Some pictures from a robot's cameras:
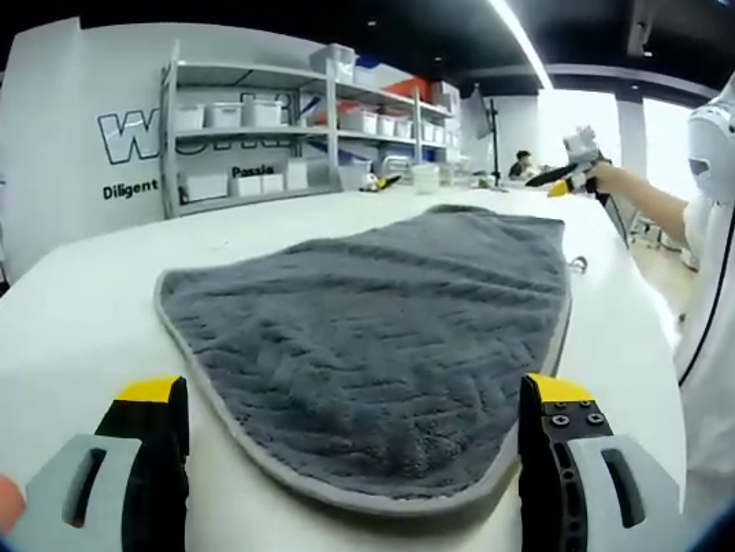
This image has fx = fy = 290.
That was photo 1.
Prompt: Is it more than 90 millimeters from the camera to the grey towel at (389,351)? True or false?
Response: True.

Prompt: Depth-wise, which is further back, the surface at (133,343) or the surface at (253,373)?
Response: surface at (133,343)

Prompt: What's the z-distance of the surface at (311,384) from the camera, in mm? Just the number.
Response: 133

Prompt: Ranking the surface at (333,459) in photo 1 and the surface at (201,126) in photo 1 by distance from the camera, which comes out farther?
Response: surface at (201,126) in photo 1

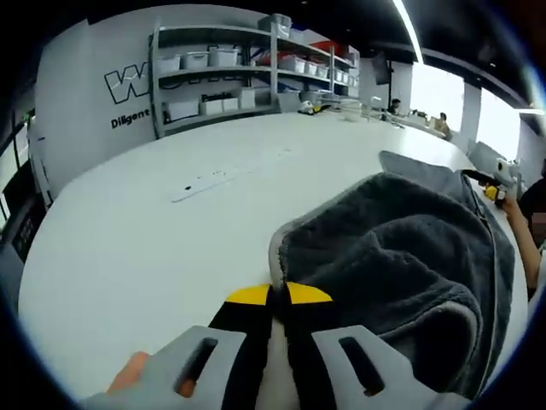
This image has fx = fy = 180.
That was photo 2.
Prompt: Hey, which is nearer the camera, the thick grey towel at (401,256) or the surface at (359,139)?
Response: thick grey towel at (401,256)

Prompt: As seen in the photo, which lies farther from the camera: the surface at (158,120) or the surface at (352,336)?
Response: surface at (158,120)

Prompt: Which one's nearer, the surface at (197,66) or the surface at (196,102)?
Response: surface at (197,66)

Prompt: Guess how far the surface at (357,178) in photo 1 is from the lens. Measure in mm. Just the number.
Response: 2645

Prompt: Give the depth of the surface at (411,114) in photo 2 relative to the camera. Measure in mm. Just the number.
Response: 2355

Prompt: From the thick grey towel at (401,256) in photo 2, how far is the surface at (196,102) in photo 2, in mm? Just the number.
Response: 2308

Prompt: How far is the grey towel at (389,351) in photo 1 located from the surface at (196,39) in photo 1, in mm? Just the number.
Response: 3166

